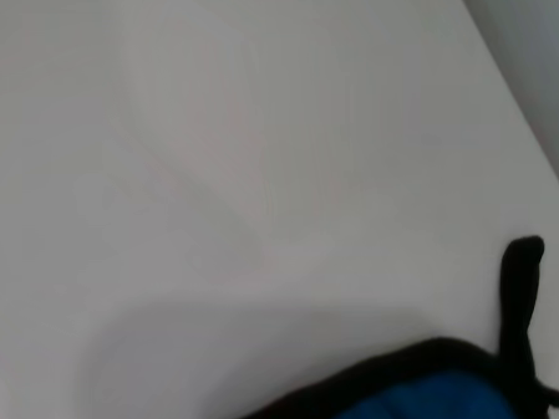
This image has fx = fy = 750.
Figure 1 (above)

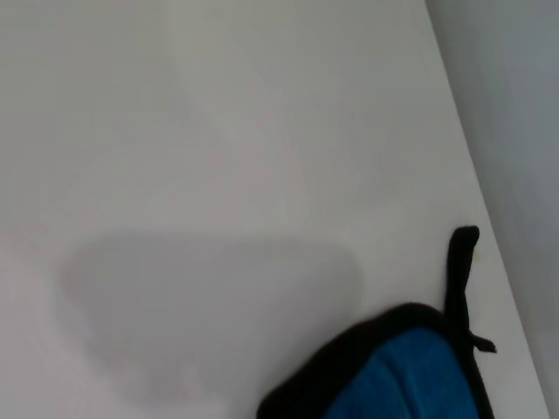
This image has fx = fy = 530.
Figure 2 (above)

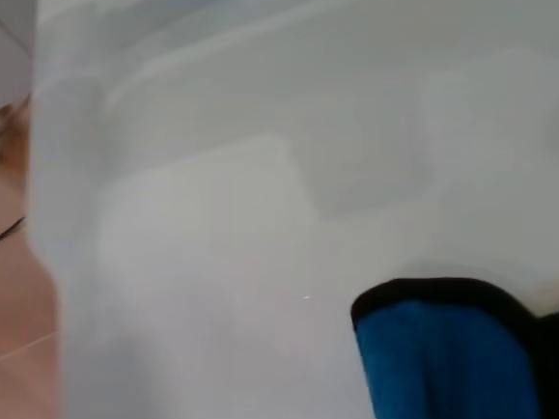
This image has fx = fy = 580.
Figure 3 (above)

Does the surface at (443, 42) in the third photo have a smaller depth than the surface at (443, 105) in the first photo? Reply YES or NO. NO.
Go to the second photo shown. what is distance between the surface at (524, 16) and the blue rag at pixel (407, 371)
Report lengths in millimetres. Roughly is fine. 158
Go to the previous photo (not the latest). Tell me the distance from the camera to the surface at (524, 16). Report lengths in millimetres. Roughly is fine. 230
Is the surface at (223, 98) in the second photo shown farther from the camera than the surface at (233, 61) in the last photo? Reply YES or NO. NO.
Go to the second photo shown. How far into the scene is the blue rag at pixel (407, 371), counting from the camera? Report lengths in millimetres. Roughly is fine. 191
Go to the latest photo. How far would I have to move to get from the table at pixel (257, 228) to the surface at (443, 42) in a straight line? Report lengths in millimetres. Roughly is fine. 129
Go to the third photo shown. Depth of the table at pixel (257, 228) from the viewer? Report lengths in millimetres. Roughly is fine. 293
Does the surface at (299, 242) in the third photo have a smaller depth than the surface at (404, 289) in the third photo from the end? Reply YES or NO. NO.
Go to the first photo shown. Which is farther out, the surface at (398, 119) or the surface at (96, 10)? surface at (398, 119)
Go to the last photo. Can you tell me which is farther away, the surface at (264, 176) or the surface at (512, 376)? surface at (264, 176)
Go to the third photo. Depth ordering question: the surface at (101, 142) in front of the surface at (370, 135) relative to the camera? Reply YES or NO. NO.
